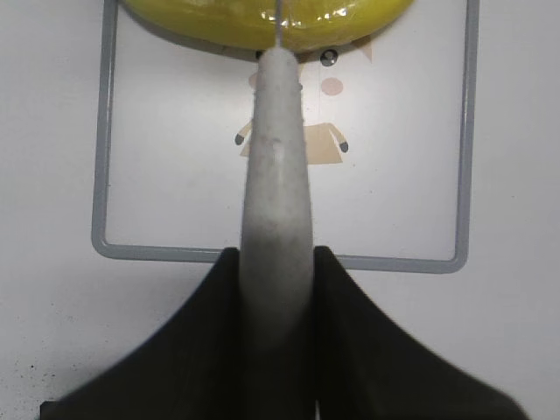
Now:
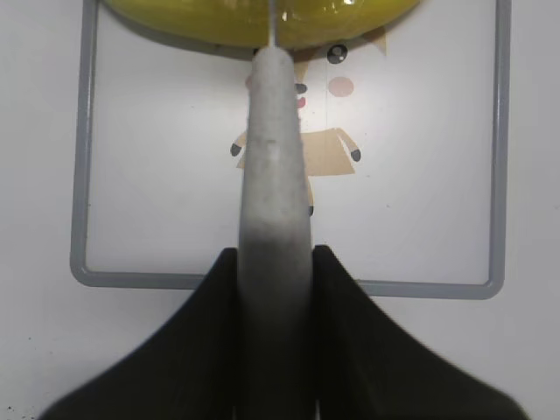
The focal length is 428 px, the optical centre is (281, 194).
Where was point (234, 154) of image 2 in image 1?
[237, 143]
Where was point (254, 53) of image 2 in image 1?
[257, 55]
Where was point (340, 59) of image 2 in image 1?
[332, 62]
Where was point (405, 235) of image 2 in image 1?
[384, 217]
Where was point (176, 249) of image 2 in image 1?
[185, 226]
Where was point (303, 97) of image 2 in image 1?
[299, 95]
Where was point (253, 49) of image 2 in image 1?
[256, 51]
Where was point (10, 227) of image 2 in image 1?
[36, 204]
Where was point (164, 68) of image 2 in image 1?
[177, 66]
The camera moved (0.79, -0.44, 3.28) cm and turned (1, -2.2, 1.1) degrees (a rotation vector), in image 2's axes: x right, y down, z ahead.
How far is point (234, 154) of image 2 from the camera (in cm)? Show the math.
In image 1: (237, 143)
Lens distortion: small
Corrected for the turn = (237, 143) rotated by (-1, 2.2, -1.1) degrees = (253, 151)
Shift in x = 253 − 234 = 19 px
Pixels from centre = 253 − 281 = -28 px
Depth = (focal length × move right − pixels from centre × move ahead) ÷ shift = (428 × 0.79 − (-28) × 3.28) ÷ 19 = (338.12 − (-91.84)) ÷ 19 = 429.96 ÷ 19 = 22.6 cm
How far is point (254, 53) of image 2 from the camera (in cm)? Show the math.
In image 1: (257, 55)
Lens distortion: small
Corrected for the turn = (257, 55) rotated by (-1, 2.2, -1.1) degrees = (271, 64)
Shift in x = 271 − 254 = 17 px
Pixels from centre = 271 − 281 = -10 px
Depth = (focal length × move right − pixels from centre × move ahead) ÷ shift = (428 × 0.79 − (-10) × 3.28) ÷ 17 = (338.12 − (-32.8)) ÷ 17 = 370.92 ÷ 17 = 21.8 cm
